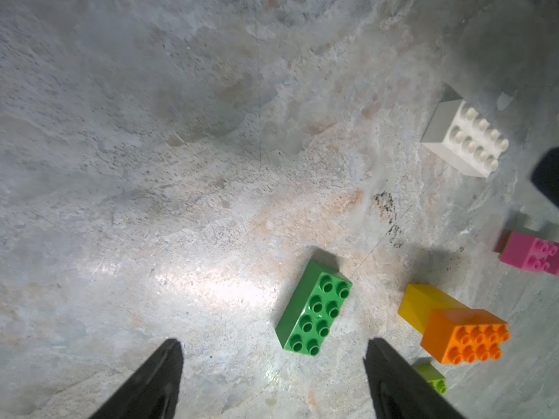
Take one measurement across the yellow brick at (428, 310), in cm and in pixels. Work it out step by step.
Physical span ~ 4.2 cm
Endpoints: (417, 330), (441, 291)
Span in pixels = sqrt((441 - 417)**2 + (330 - 291)**2) = 46 px
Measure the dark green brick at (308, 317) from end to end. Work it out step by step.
Physical span ~ 6.6 cm
Endpoints: (292, 351), (333, 269)
Span in pixels = sqrt((333 - 292)**2 + (351 - 269)**2) = 92 px
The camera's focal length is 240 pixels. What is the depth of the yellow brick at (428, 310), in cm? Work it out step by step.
Depth = focal length * physical span / span in pixels = 240 * 4.2 / 46 = 21.9 cm
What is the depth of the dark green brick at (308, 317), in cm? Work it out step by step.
Depth = focal length * physical span / span in pixels = 240 * 6.6 / 92 = 17.2 cm
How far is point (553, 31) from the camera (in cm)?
20.2
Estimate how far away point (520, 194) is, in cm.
24.5
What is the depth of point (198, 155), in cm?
14.4
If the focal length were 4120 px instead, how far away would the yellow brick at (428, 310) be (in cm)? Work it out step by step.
Depth = focal length * physical span / span in pixels = 4120 * 4.2 / 46 = 376.2 cm
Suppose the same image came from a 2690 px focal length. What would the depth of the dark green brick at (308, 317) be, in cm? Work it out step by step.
Depth = focal length * physical span / span in pixels = 2690 * 6.6 / 92 = 193.0 cm
